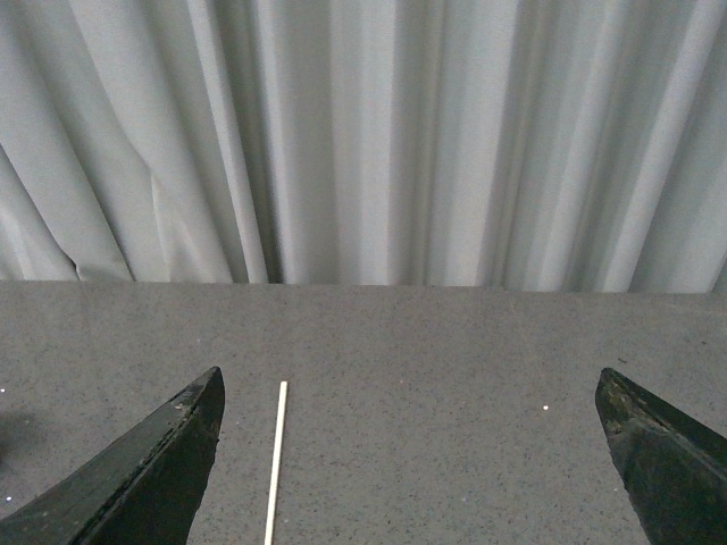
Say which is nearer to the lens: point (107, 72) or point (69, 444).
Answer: point (69, 444)
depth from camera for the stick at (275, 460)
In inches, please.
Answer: 16.4 inches
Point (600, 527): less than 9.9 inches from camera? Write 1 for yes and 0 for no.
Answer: 0
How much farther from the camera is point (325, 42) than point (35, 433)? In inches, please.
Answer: 4.2 inches
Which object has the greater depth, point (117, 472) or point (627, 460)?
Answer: point (627, 460)
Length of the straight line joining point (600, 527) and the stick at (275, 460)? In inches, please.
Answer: 11.0 inches
